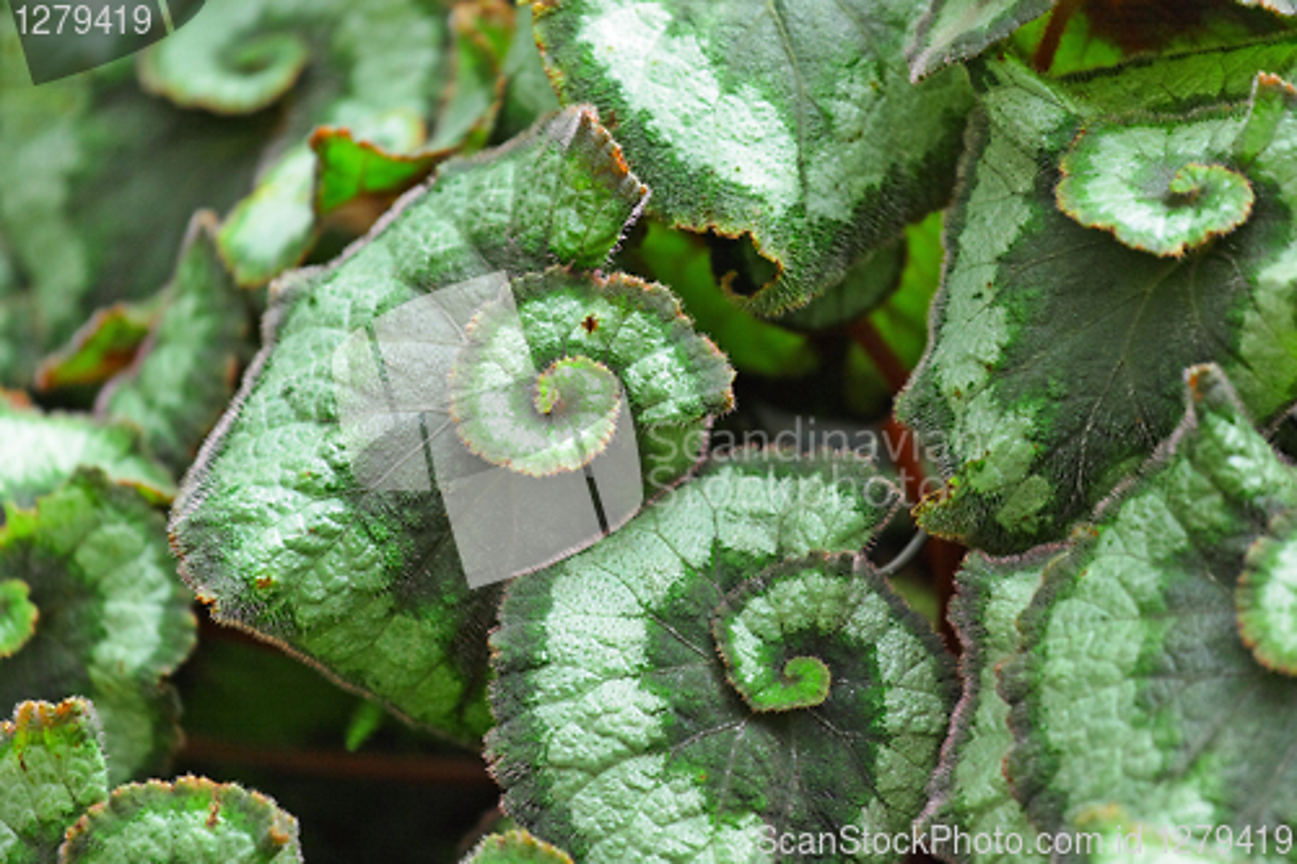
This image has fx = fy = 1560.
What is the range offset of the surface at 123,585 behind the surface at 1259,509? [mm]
93 mm

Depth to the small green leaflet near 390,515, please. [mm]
331 mm

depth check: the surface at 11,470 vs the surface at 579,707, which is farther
the surface at 11,470

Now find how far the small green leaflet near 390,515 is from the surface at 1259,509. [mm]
173 mm

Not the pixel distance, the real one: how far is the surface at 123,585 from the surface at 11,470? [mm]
52 mm

